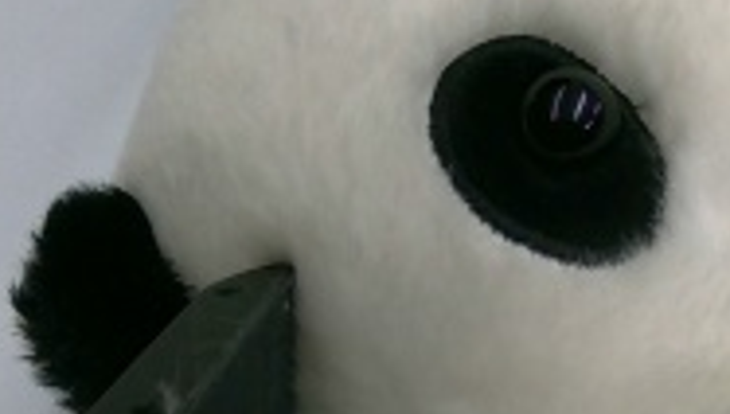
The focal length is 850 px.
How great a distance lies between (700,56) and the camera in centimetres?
8.9

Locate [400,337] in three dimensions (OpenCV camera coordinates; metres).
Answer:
(0.004, 0.013, 0.083)

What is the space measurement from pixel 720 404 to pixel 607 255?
0.021 m

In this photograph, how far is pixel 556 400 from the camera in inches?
3.47

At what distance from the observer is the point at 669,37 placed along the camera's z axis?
9.0cm

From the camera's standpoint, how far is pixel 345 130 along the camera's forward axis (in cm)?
8.5

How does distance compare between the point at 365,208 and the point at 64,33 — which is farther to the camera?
the point at 64,33

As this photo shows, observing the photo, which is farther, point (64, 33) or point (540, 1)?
point (64, 33)

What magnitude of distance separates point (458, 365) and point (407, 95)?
26mm

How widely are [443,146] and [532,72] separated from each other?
0.017m

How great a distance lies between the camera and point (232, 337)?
7.7 centimetres

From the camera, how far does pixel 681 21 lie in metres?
0.090

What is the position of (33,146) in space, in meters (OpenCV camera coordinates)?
(-0.076, -0.014, 0.214)

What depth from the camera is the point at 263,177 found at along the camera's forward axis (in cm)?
8.9

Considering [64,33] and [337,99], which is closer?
[337,99]

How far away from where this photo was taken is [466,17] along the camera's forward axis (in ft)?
0.280

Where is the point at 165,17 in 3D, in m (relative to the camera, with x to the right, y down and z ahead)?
(-0.050, -0.048, 0.232)

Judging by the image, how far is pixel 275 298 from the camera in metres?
0.085

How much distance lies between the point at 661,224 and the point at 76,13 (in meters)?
0.184
